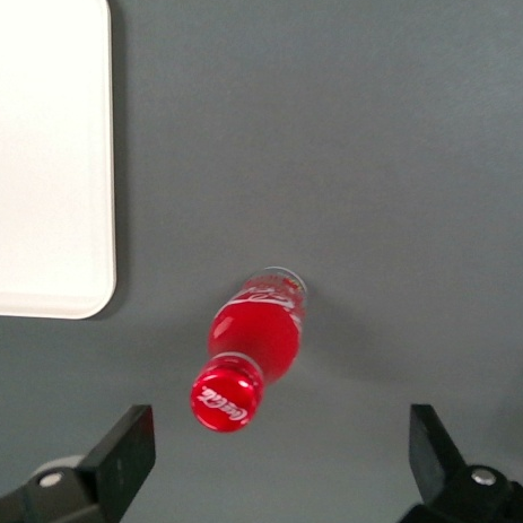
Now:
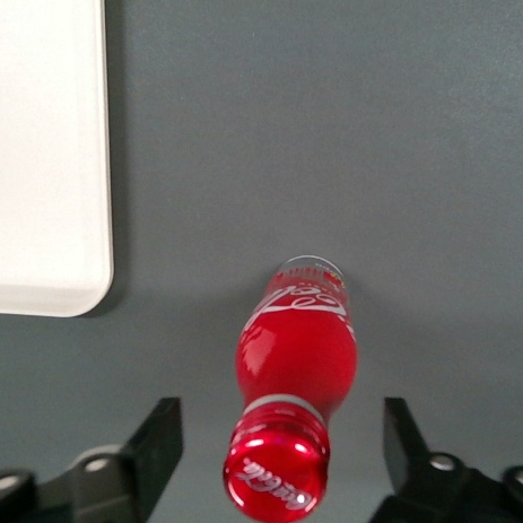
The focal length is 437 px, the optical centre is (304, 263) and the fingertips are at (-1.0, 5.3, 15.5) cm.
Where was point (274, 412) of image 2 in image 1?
[225, 360]
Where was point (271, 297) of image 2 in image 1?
[237, 295]
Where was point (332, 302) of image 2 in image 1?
[282, 298]
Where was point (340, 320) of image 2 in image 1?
[285, 311]
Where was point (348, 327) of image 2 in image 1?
[292, 316]
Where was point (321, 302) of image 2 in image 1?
[272, 297]
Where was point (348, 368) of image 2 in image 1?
[289, 347]
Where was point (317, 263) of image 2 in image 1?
[280, 272]
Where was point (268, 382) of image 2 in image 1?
[224, 345]
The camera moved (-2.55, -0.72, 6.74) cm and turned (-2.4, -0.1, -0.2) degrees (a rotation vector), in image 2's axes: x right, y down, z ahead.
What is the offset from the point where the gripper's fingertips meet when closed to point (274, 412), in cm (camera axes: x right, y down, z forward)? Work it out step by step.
In image 1: (225, 360)
Lens distortion: small
With the camera's turn undone = (225, 360) rotated by (2.4, 0.1, 0.2) degrees = (226, 341)
Parallax in y = 341 − 412 = -71 px
Pixels from centre = 341 − 263 = 78 px
Depth = (focal length × move down − pixels from centre × move ahead) / parallax = (437 × (-0.72) − 78 × 6.74) / (-71) = (-314.64 − 525.72) / (-71) = -840.36 / (-71) = 11.8 cm
Right of the camera = (x − centre x) × depth / focal length = (274 − 304) × 11.8 / 437 = -0.8 cm
Down from the camera = (y − centre y) × depth / focal length = (412 − 263) × 11.8 / 437 = 4.0 cm
Offset = (right, down, depth) − fingertips = (-0.8, 4.0, 11.8) − (-1.0, 5.3, 15.5) = (0.2, -1.3, -3.7) cm
Between the fingers? maybe
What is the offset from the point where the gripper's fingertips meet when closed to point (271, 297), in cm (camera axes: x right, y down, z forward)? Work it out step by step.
In image 1: (237, 295)
Lens distortion: small
With the camera's turn undone = (237, 295) rotated by (2.4, 0.1, 0.2) degrees = (238, 276)
Parallax in x = 238 − 271 = -33 px
Pixels from centre = 238 − 304 = -66 px
Depth = (focal length × move right − pixels from centre × move ahead) / parallax = (437 × (-2.55) − (-66) × 6.74) / (-33) = (-1114.35 − (-444.84)) / (-33) = -669.51 / (-33) = 20.3 cm
Right of the camera = (x − centre x) × depth / focal length = (271 − 304) × 20.3 / 437 = -1.5 cm
Down from the camera = (y − centre y) × depth / focal length = (297 − 263) × 20.3 / 437 = 1.6 cm
Offset = (right, down, depth) − fingertips = (-1.5, 1.6, 20.3) − (-1.0, 5.3, 15.5) = (-0.5, -3.7, 4.8) cm
Between the fingers? no
